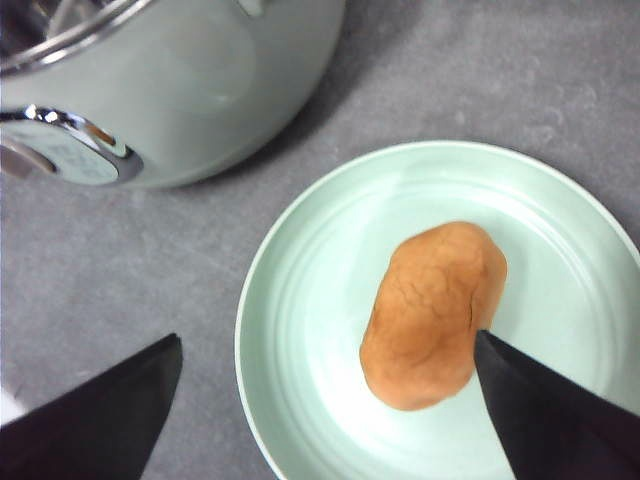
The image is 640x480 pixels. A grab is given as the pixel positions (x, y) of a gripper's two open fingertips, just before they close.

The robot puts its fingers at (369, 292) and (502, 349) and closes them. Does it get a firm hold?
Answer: Yes

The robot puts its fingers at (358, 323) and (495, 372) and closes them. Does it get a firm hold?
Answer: Yes

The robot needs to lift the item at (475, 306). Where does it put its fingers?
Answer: [[364, 291], [510, 346]]

